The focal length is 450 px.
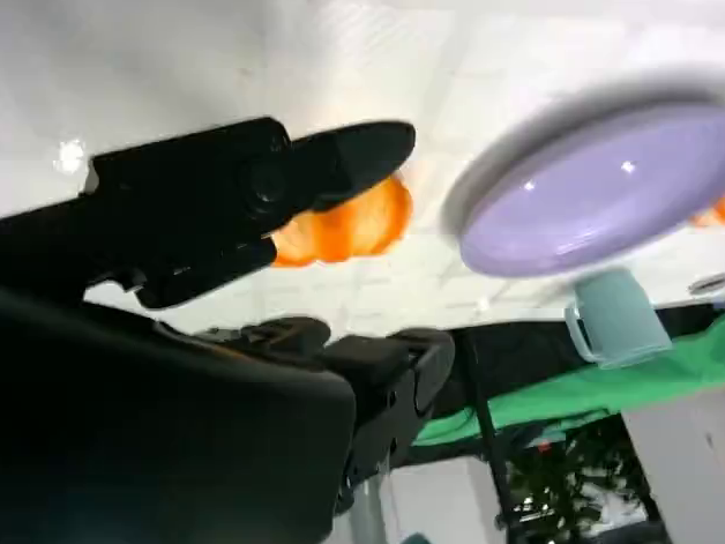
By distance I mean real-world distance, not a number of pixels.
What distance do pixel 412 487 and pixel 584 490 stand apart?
2.284 meters

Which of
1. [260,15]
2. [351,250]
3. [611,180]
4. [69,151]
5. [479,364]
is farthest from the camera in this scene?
[479,364]

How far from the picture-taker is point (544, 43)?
20.6 cm

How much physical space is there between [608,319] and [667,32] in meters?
0.340

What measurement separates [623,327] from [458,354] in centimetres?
39.5

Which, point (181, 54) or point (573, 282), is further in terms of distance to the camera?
point (573, 282)

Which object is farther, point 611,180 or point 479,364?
point 479,364

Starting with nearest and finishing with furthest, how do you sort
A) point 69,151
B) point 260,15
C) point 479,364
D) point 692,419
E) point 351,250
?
1. point 260,15
2. point 69,151
3. point 351,250
4. point 479,364
5. point 692,419

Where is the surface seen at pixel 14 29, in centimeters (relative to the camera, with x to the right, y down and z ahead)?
(-12.4, -8.7, 16.1)

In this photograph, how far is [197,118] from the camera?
0.211 m

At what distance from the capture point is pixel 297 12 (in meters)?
0.173

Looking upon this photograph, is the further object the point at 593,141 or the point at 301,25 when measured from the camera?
the point at 593,141

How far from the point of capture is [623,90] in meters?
0.243

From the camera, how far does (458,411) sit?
0.800 meters

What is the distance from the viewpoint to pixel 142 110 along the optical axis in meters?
0.201

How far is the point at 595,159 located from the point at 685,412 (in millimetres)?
2350

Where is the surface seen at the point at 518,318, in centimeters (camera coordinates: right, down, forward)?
(21.1, 6.3, 60.9)

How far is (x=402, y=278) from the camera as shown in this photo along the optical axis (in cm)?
42.3

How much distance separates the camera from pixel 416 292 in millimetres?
460

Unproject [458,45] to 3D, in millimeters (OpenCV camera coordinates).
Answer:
(43, -100, 199)

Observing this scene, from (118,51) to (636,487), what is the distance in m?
4.237

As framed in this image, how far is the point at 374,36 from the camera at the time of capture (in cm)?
18.8

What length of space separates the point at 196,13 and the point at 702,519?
107.14 inches
